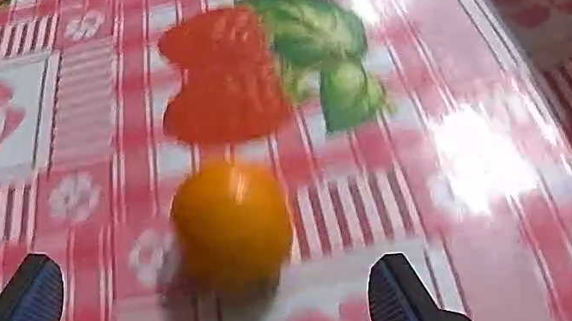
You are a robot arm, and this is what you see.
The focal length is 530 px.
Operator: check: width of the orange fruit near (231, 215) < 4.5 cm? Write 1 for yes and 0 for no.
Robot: 1
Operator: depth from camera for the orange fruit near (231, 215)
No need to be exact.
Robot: 13 cm
